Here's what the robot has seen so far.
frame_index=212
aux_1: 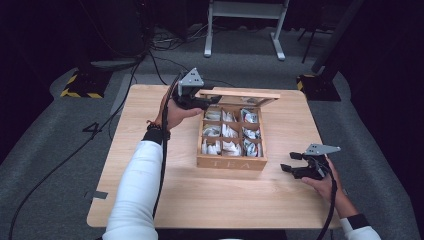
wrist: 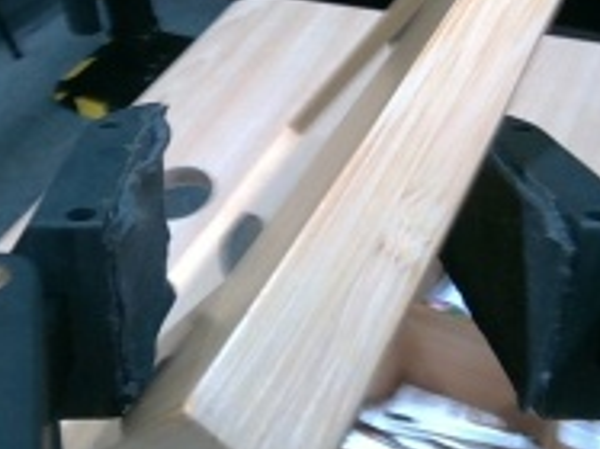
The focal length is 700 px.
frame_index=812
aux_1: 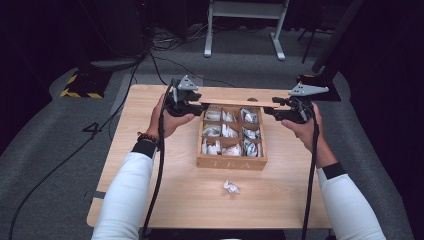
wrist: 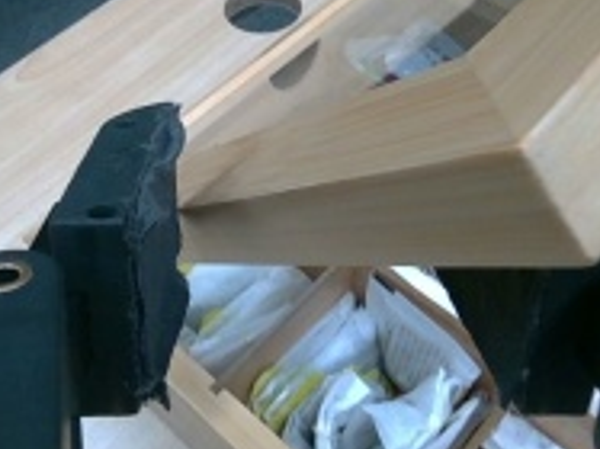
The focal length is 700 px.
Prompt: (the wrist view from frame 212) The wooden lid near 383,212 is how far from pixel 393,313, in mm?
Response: 11 mm

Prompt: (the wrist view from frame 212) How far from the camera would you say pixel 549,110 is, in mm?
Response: 474 mm

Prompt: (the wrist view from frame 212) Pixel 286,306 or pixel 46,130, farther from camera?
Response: Pixel 46,130

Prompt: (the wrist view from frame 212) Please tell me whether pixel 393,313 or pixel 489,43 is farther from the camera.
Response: Pixel 489,43

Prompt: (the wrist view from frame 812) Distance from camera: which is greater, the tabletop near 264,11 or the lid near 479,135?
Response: The tabletop

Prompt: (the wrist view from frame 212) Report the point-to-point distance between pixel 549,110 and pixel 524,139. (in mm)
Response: 403 mm

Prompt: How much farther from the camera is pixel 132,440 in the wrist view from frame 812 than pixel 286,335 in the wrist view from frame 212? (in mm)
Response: 216 mm

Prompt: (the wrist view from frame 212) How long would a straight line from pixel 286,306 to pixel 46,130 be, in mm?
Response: 1658 mm

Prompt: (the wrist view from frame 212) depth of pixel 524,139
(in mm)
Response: 100 mm

